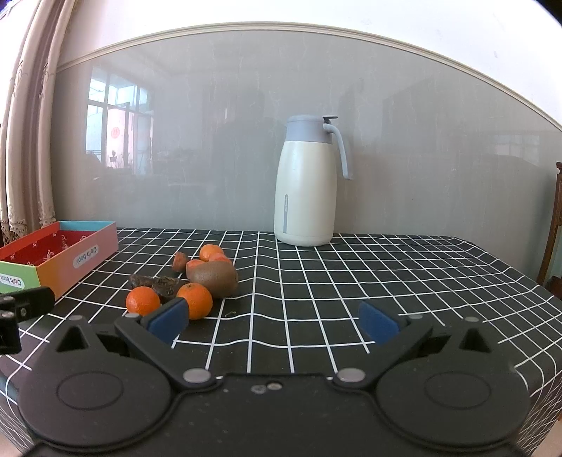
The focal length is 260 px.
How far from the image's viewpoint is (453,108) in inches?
21.53

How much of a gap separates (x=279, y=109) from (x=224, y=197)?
24.5 cm

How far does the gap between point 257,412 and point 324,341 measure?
21.7cm

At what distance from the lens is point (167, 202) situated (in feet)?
1.998

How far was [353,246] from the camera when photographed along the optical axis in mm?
532

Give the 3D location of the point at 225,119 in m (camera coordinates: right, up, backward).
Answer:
(-0.117, 0.280, -0.562)

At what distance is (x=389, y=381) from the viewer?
5.1 centimetres

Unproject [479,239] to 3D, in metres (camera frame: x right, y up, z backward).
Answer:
(0.645, -0.002, -0.646)

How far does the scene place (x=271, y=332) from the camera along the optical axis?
0.257 metres

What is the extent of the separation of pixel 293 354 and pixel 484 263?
485mm

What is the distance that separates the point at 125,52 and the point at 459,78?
96.0 cm

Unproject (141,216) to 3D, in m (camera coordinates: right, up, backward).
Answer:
(-0.350, 0.060, -0.617)

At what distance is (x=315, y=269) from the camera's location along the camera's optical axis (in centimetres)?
41.6

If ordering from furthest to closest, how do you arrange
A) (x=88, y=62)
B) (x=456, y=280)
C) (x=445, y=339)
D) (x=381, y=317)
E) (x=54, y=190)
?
1. (x=54, y=190)
2. (x=88, y=62)
3. (x=456, y=280)
4. (x=381, y=317)
5. (x=445, y=339)

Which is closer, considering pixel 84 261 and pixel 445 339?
pixel 445 339

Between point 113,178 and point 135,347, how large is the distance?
0.683 meters

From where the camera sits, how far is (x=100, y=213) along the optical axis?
61.2cm

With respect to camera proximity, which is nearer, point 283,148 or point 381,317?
point 381,317

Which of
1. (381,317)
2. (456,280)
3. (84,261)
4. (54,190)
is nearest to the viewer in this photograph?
(381,317)

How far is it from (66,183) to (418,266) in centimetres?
93.1

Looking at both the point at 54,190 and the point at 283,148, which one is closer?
the point at 283,148

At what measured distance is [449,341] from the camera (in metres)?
0.064

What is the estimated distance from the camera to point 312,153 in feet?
1.544
